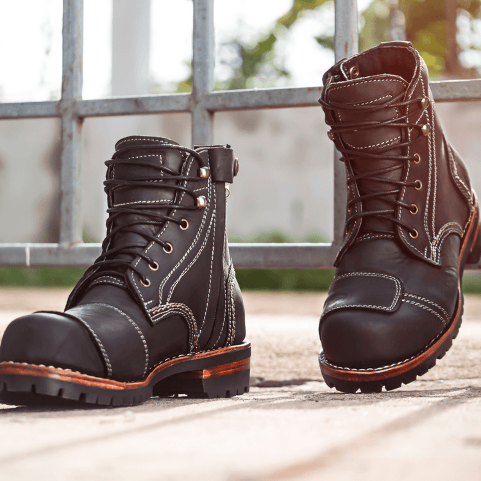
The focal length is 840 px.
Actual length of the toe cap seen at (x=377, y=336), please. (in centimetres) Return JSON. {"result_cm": 9.2}
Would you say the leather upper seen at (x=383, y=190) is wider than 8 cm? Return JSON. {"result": true}
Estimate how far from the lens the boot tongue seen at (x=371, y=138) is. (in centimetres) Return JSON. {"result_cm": 69.0}
